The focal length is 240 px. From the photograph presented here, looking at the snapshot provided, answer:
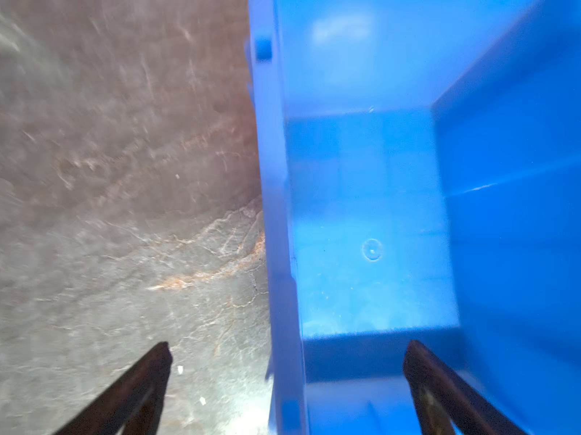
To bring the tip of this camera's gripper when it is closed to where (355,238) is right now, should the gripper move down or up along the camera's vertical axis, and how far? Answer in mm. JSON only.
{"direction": "up", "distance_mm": 34}

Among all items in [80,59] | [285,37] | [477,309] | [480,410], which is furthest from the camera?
[80,59]

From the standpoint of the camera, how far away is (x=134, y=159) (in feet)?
0.700

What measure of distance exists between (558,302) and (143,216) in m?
0.276

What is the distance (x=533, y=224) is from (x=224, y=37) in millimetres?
262

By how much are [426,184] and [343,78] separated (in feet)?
0.354

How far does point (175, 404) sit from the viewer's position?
0.646 feet

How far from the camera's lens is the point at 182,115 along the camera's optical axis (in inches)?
8.51

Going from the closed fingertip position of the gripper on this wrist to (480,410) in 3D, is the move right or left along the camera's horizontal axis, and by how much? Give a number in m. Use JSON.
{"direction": "right", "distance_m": 0.050}

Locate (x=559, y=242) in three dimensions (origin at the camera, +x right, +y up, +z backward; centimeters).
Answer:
(13.0, -1.1, -12.0)

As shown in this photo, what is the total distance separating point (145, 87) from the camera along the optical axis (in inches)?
8.61

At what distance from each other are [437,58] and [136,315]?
281 millimetres

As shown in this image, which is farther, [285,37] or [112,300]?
[112,300]

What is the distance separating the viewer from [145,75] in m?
0.220

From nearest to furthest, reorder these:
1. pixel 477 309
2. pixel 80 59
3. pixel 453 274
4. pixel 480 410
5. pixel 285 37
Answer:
1. pixel 480 410
2. pixel 285 37
3. pixel 477 309
4. pixel 453 274
5. pixel 80 59

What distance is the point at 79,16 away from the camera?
0.225 metres

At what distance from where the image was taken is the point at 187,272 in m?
0.205

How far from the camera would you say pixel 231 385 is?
197 mm

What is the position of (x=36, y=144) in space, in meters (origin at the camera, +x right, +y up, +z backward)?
(-0.227, 0.061, -0.215)

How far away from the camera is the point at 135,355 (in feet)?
0.656

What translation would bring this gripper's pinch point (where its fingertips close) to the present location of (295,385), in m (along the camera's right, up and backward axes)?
(0.004, -0.008, 0.004)

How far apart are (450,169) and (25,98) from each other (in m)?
0.373

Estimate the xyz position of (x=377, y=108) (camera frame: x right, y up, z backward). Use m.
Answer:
(0.072, 0.085, -0.204)

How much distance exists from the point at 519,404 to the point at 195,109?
0.996ft

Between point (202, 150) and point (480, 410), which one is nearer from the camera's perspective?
point (480, 410)

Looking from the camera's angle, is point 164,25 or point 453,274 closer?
point 453,274

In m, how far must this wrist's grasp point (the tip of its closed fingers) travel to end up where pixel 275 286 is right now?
0.026
